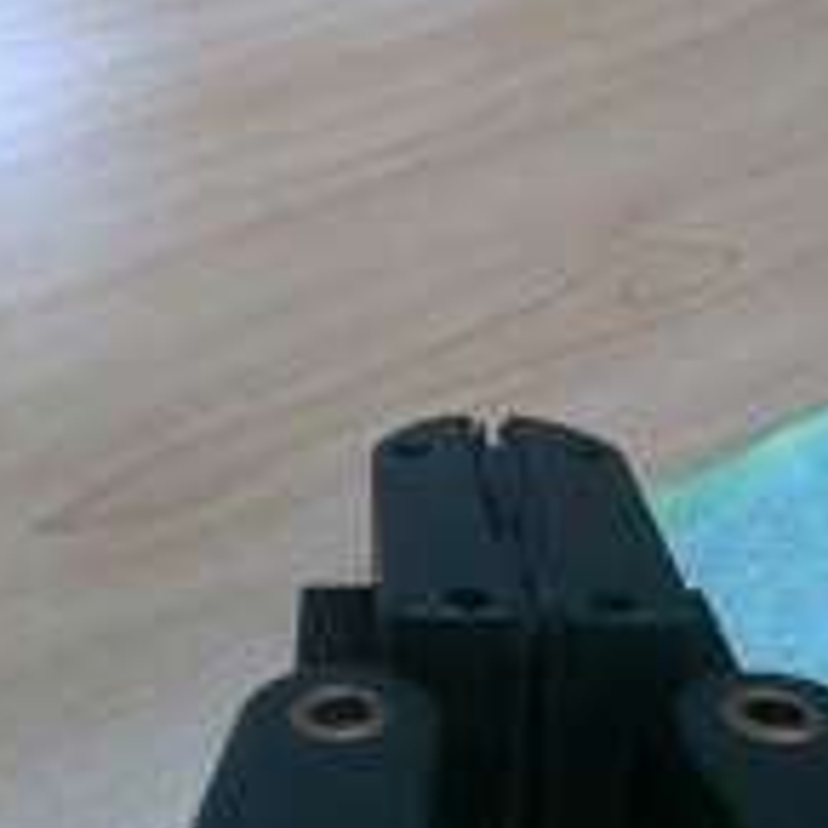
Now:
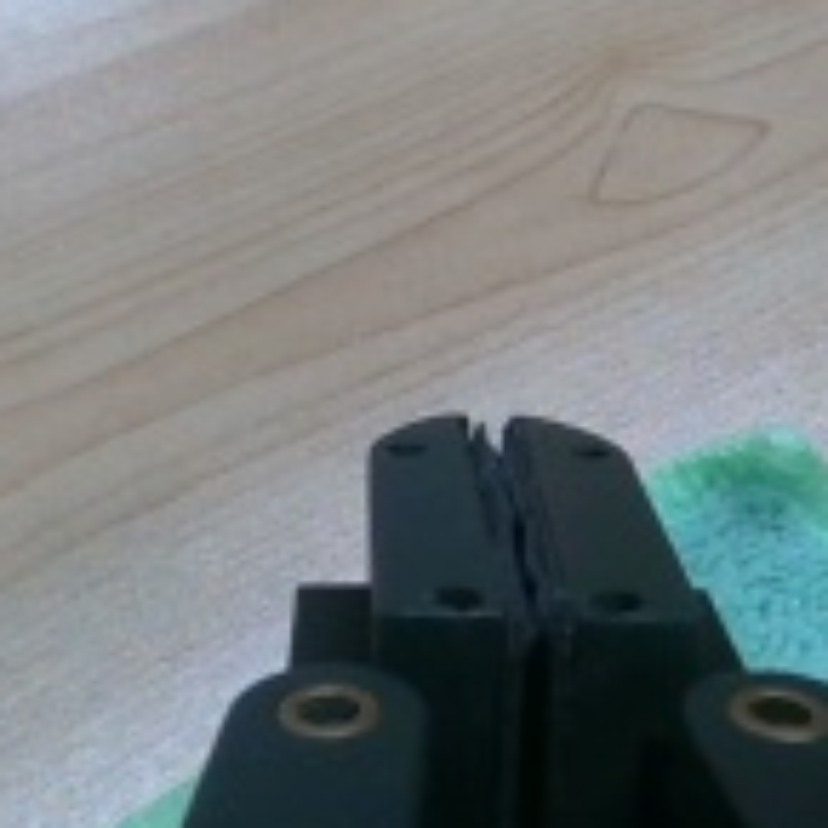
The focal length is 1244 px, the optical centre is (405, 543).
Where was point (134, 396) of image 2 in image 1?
[340, 412]
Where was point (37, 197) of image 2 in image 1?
[260, 287]
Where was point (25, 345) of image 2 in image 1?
[264, 378]
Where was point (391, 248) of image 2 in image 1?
[498, 324]
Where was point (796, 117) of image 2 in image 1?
[756, 249]
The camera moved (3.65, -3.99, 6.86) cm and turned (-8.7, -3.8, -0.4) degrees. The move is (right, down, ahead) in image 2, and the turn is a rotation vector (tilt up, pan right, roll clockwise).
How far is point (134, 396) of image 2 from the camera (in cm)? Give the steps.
Match in image 1: (340, 412)
Lens distortion: small
Without the rotation = (340, 412) rotated by (8.7, 3.8, 0.4) degrees = (424, 216)
Shift in x = 424 - 134 = 290 px
Pixels from centre = 424 - 405 = 19 px
Depth = (focal length * move right - pixels from centre * move ahead) / shift = (1244 * 3.65 - 19 * 6.86) / 290 = (4540.6 - 130.34) / 290 = 4410.26 / 290 = 15.2 cm
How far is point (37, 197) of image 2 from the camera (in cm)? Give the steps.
Match in image 1: (260, 287)
Lens distortion: small
Without the rotation = (260, 287) rotated by (8.7, 3.8, 0.4) degrees = (341, 83)
Shift in x = 341 - 37 = 304 px
Pixels from centre = 341 - 405 = -64 px
Depth = (focal length * move right - pixels from centre * move ahead) / shift = (1244 * 3.65 - (-64) * 6.86) / 304 = (4540.6 - (-439.04)) / 304 = 4979.64 / 304 = 16.4 cm
